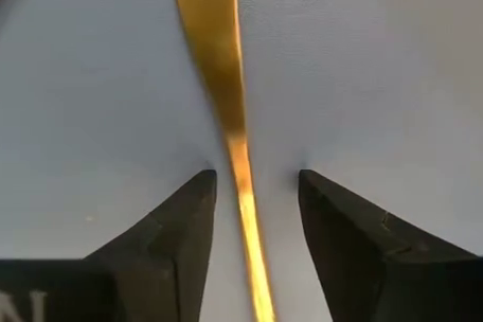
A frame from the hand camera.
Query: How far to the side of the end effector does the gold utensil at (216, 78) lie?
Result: 0.015 metres to the left
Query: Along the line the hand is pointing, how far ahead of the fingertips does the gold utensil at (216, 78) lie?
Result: 0.007 metres
